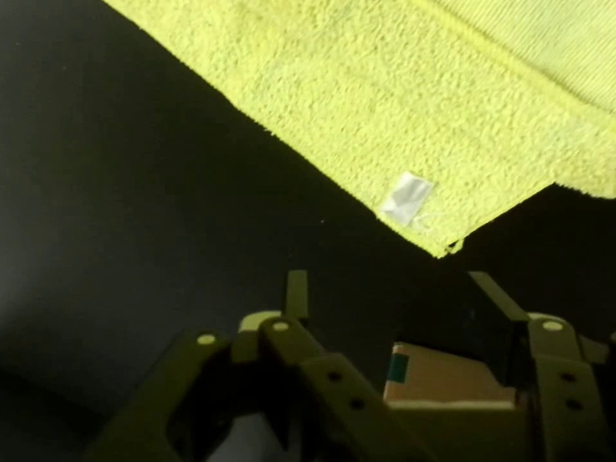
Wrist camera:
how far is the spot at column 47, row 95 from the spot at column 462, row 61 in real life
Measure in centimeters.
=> 28
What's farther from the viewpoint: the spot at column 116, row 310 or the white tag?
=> spot at column 116, row 310
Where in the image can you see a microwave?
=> not visible
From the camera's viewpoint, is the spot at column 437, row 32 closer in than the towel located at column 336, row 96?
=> yes
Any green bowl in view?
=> no
